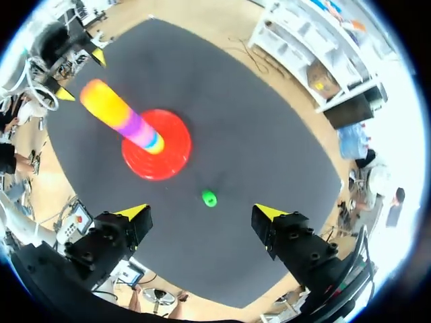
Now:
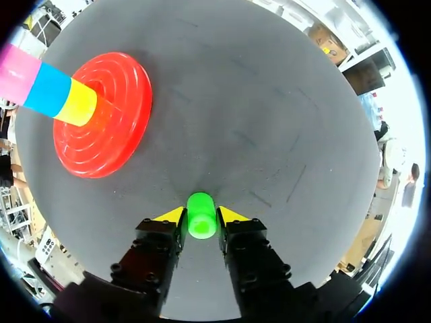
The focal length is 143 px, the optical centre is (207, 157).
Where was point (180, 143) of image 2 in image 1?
[201, 168]
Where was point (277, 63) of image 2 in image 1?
[255, 127]
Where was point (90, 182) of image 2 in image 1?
[145, 181]
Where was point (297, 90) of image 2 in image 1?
[264, 143]
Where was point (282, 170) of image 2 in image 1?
[247, 185]
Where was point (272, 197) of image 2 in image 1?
[241, 198]
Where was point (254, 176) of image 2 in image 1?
[233, 187]
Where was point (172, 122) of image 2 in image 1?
[198, 158]
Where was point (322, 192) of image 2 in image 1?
[274, 201]
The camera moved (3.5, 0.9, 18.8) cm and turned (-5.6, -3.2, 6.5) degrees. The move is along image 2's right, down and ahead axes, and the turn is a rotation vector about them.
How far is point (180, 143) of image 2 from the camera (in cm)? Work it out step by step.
Match in image 1: (201, 168)
Lens distortion: small
With the camera's turn undone = (201, 168) rotated by (5.6, 3.2, -6.5) degrees = (209, 154)
Shift in x = 209 − 180 = 29 px
Pixels from centre = 209 − 207 = 2 px
Depth = (focal length × move right − pixels from centre × move ahead) / shift = (143 × 3.5 − 2 × 18.8) / 29 = (500.5 − 37.6) / 29 = 462.9 / 29 = 16.0 cm
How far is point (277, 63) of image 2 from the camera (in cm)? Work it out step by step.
Match in image 1: (255, 127)
Lens distortion: too large to triangulate
Estimated depth ≈ 16.0 cm
